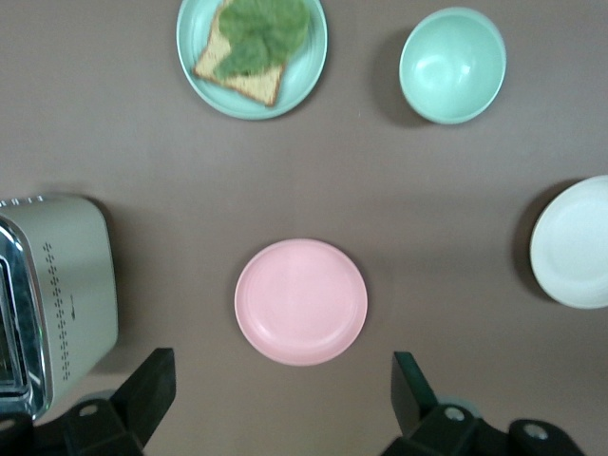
Operator: Point to a pink plate.
Robot: (299, 301)
Operator: Looking at this photo, what's the depth of point (330, 318)? (in cm) Leave out the unit.
Robot: 57.1
